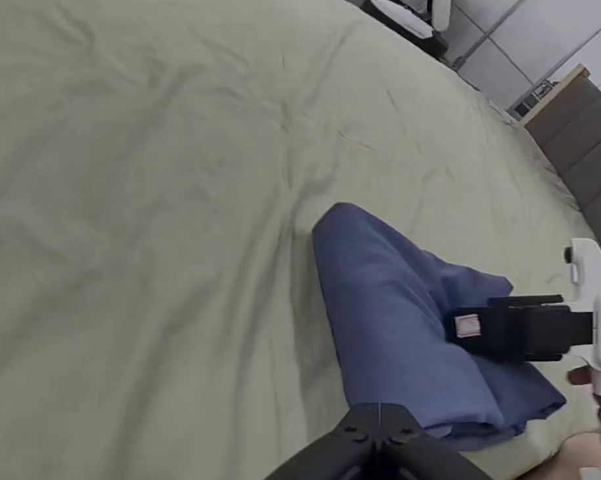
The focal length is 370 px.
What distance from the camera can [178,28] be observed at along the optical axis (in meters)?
0.367

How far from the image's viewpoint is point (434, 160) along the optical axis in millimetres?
506

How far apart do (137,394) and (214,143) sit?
19.6cm

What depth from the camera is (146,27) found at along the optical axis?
338 millimetres

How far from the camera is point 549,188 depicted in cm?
89.3

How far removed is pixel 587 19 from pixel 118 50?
331.1 centimetres

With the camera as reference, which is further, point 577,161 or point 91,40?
point 577,161

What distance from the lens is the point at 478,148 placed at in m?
0.690

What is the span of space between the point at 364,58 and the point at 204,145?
477 millimetres

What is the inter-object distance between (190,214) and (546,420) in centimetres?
38.2

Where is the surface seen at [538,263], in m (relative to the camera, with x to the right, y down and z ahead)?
(0.379, 0.037, 0.512)

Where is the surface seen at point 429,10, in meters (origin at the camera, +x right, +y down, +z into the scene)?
(0.895, -1.779, 2.382)

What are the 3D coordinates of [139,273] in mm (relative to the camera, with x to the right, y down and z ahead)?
(-90, 17, 196)

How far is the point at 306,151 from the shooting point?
34.6 centimetres

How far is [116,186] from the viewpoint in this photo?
8.65 inches

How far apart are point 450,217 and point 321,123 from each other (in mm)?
192

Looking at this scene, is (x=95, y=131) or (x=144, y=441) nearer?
(x=144, y=441)

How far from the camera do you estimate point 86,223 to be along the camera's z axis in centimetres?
19.6

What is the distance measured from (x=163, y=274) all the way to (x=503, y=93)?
132.13 inches

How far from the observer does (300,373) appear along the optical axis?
0.681 feet

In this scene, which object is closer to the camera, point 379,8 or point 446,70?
point 446,70

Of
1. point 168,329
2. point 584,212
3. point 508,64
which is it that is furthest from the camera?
point 508,64

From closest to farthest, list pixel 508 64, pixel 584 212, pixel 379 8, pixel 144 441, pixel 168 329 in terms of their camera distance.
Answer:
pixel 144 441
pixel 168 329
pixel 584 212
pixel 379 8
pixel 508 64
